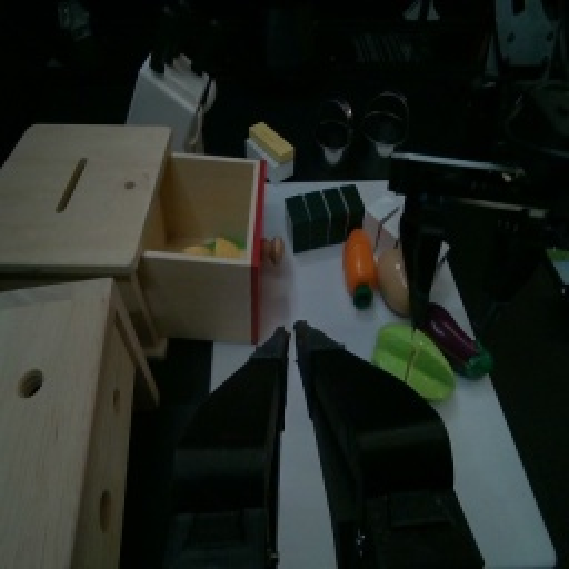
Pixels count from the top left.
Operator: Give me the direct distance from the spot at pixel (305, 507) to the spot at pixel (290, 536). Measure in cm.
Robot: The distance is about 2.0 centimetres.
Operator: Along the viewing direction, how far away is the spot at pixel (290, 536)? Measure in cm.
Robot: Around 27.0 centimetres.
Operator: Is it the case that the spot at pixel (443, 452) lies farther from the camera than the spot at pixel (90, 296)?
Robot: No
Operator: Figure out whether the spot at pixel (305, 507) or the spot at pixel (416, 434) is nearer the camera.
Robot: The spot at pixel (416, 434) is closest.
